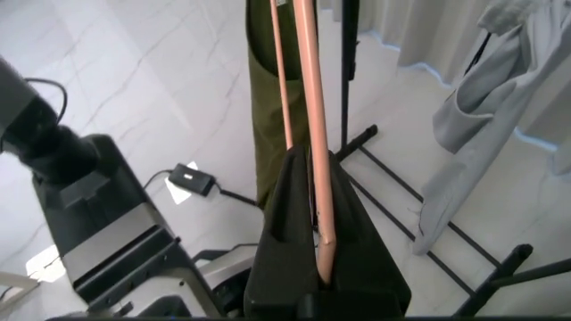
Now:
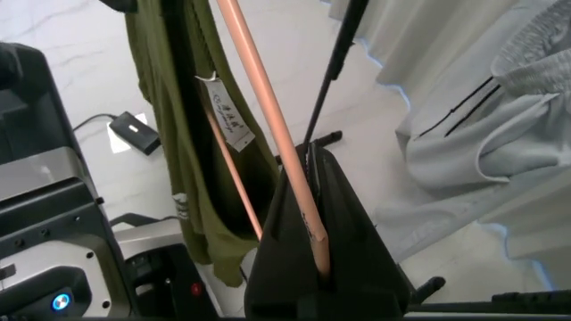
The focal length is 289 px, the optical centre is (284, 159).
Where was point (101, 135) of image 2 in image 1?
[164, 189]
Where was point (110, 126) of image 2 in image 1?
[168, 180]
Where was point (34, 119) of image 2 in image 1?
[116, 189]
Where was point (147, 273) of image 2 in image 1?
[231, 300]
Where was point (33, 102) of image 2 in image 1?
[112, 176]
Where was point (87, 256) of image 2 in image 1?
[180, 284]
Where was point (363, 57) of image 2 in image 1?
[378, 47]
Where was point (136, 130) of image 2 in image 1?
[191, 177]
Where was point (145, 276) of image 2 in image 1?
[231, 303]
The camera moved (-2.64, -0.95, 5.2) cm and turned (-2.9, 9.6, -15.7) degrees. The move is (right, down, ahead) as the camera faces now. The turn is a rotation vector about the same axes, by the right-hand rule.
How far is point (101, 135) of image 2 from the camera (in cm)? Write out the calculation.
Same point in image 1: (164, 189)
Lens distortion: small
Corrected for the turn = (164, 189) rotated by (2.9, -9.6, 15.7) degrees = (101, 133)
Parallax in y = 133 - 135 = -2 px, too small to triangulate
Depth by eye ≈ 118.9 cm
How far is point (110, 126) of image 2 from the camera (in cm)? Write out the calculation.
Same point in image 1: (168, 180)
Lens distortion: small
Corrected for the turn = (168, 180) rotated by (2.9, -9.6, 15.7) degrees = (108, 125)
Parallax in x = 108 - 110 = -2 px, too small to triangulate
Depth by eye ≈ 119.6 cm
